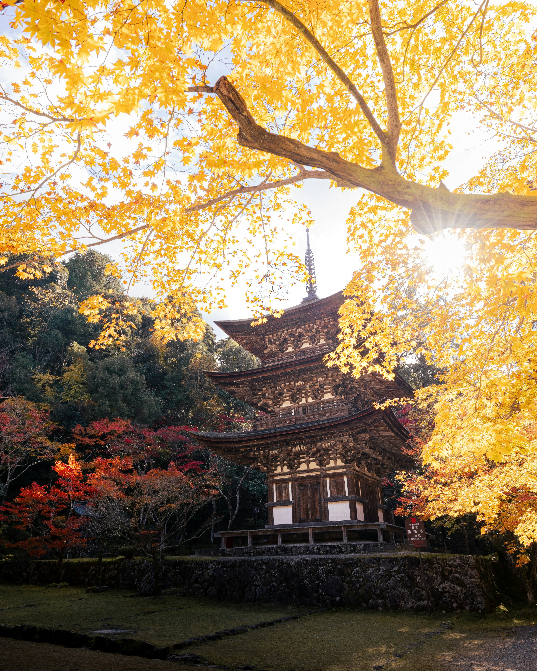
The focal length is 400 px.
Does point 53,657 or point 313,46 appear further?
point 53,657

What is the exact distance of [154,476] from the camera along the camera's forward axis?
44.6 feet

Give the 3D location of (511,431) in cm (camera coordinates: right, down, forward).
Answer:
(288, 114, 468)

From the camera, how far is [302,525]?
1212 cm

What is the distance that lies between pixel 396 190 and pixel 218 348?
38562mm

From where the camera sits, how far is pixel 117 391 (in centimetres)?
2711

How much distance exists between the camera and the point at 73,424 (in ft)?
85.4

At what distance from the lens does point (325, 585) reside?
9875 mm

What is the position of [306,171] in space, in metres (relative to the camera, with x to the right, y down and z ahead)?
(0.44, -1.89, 4.56)

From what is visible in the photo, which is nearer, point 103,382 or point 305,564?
point 305,564

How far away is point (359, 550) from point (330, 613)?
199 centimetres

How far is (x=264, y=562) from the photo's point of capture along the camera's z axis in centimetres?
1094

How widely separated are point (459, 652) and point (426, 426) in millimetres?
12669

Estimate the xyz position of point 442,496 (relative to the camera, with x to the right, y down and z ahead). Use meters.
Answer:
(4.41, 4.07, 10.02)

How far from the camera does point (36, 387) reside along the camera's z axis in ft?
86.1

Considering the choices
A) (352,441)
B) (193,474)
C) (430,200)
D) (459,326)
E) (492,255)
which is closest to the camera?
(430,200)

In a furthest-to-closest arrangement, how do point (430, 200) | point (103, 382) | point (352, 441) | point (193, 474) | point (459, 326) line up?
point (103, 382), point (193, 474), point (352, 441), point (459, 326), point (430, 200)

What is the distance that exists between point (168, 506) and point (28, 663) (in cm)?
791

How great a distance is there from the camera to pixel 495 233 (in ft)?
18.0

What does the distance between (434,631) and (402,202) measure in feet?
25.5

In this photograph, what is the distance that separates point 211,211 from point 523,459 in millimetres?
8902

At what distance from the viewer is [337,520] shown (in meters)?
11.9

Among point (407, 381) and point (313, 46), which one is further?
point (407, 381)
